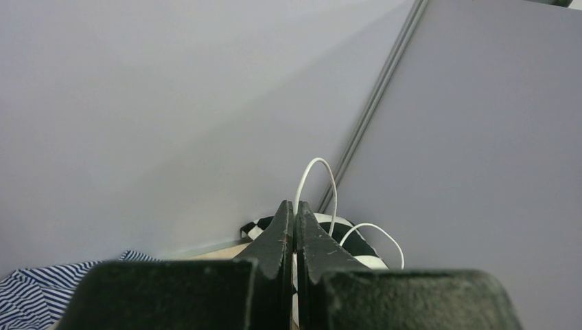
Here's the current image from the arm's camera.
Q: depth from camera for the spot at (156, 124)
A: 64.8 cm
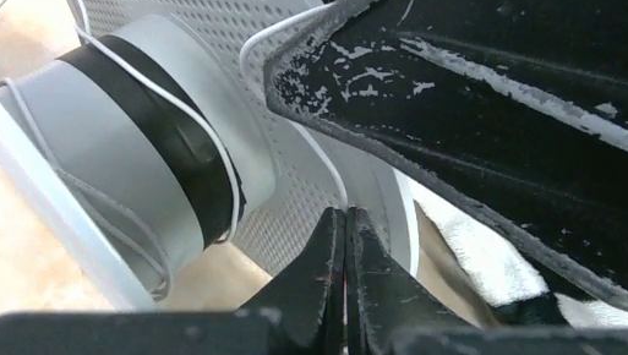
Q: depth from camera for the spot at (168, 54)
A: 15.8 cm
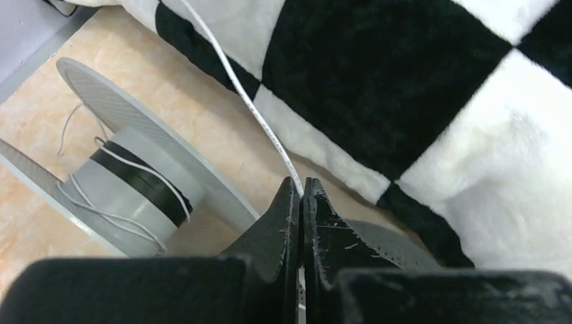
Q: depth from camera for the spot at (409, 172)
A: 29.4 cm
